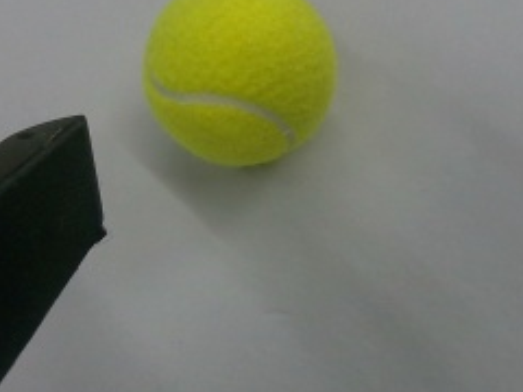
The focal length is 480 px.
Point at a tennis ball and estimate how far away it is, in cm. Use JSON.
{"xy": [238, 77], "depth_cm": 13.7}
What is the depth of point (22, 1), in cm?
22.9
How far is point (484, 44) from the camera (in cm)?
22.1
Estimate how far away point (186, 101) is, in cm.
14.3
